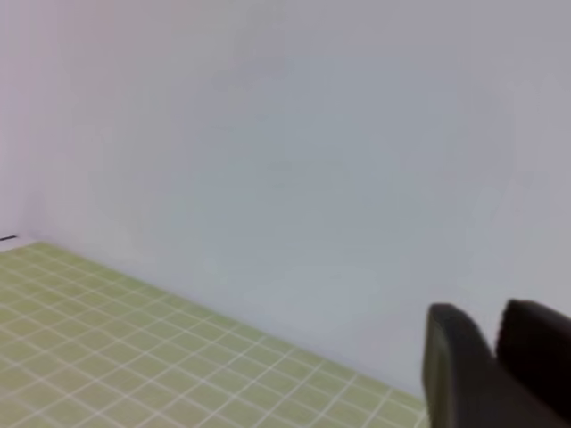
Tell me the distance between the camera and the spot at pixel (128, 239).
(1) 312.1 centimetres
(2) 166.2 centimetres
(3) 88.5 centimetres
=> 3
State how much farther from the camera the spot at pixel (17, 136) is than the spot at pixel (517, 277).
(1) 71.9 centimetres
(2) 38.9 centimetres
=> 2
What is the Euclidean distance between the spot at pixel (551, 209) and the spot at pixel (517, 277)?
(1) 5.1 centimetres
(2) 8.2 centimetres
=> 2
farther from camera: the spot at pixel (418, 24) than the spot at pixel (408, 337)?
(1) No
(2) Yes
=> 1
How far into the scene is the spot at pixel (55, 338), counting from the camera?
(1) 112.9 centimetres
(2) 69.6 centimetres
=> 2
